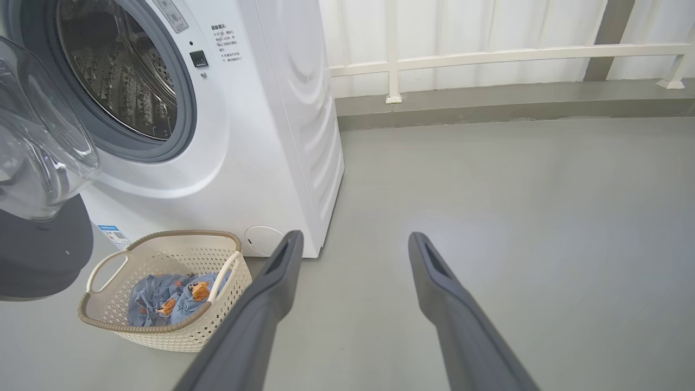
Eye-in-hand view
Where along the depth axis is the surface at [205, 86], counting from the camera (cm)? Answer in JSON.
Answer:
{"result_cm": 41.6}
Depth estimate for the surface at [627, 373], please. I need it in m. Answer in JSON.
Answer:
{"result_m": 0.378}
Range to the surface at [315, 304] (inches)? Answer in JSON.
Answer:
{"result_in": 21.7}
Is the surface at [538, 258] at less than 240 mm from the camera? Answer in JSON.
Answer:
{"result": false}
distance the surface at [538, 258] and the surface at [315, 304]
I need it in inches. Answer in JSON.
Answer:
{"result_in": 19.0}
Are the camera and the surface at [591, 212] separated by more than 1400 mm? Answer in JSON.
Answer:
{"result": false}
